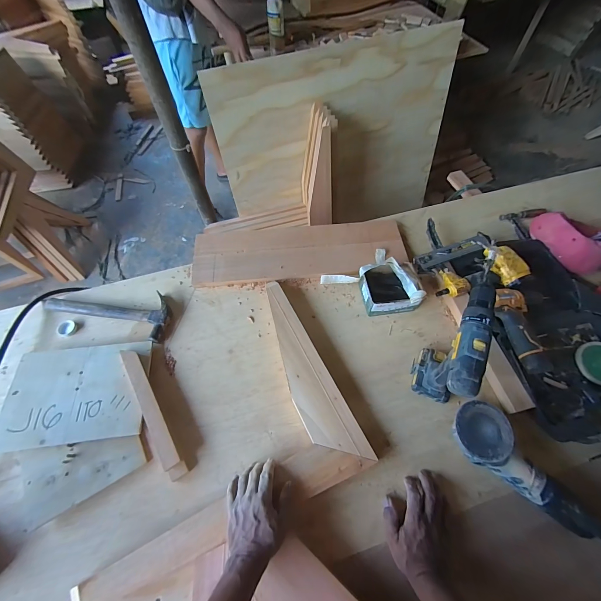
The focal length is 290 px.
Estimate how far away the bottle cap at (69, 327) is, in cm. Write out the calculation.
Edge pixels: (57, 328), (78, 328)
Real span ≈ 5.5 cm
Span in the image = 78 − 57 = 21 px
Distance = focal length × real span ÷ span in the image = 290 × 5.5 ÷ 21 = 76.0 cm
